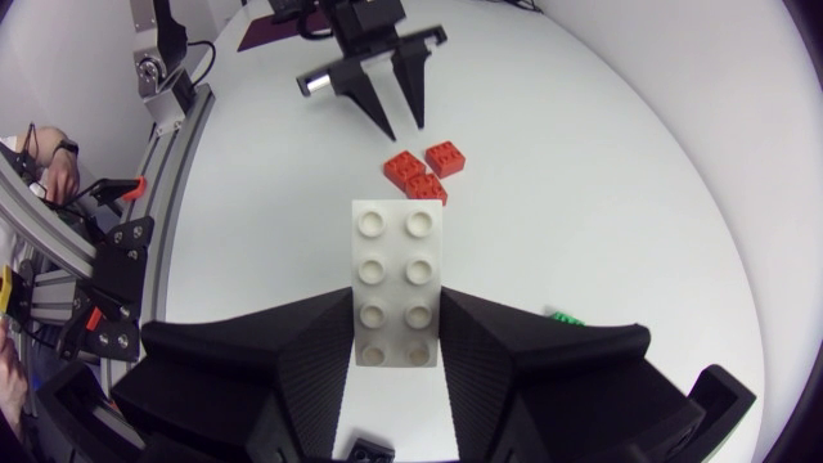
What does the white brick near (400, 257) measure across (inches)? 1.3 inches
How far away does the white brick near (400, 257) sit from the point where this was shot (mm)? 105 millimetres
